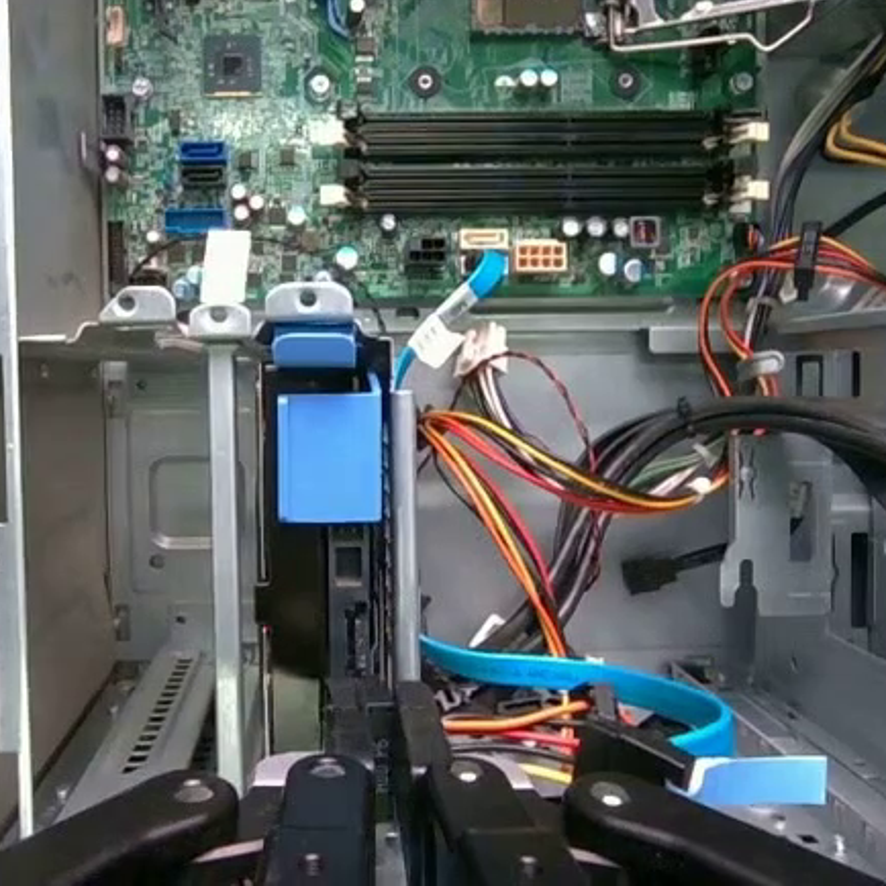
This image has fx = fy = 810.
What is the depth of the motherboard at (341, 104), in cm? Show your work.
True size ≈ 24.6 cm
Edge pixels: (103, 104), (758, 104)
Size in pixels = 758 − 103 = 655 px
Depth = focal length × true size / size in pixels = 810 × 24.6 / 655 = 30.4 cm
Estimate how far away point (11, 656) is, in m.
0.154
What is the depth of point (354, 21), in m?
0.296
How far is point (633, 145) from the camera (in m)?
0.298
